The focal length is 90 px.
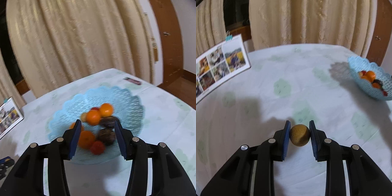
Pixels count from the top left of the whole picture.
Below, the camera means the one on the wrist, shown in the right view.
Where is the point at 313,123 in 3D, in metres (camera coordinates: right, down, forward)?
(0.024, 0.032, 0.111)

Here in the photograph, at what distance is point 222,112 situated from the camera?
184 millimetres

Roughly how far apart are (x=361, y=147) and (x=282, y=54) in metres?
0.425

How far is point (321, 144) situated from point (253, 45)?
632mm

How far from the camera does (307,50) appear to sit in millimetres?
408

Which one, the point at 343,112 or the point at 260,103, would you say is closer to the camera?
the point at 343,112

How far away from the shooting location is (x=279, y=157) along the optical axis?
2.52 inches

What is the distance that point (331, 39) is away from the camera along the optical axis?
2.295 feet

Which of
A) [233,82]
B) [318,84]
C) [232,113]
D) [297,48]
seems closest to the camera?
[232,113]

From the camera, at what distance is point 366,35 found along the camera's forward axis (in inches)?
23.66

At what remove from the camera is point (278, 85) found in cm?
24.1

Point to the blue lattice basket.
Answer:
[391,89]

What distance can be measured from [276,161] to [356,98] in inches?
9.11

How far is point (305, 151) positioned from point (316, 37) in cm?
74.9

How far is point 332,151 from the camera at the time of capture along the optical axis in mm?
60

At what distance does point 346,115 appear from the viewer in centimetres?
17.3

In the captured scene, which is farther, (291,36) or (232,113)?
(291,36)

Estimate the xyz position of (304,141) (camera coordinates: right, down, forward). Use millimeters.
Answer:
(11, 51, 100)

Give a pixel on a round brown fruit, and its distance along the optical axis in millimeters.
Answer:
(299,135), 101 millimeters
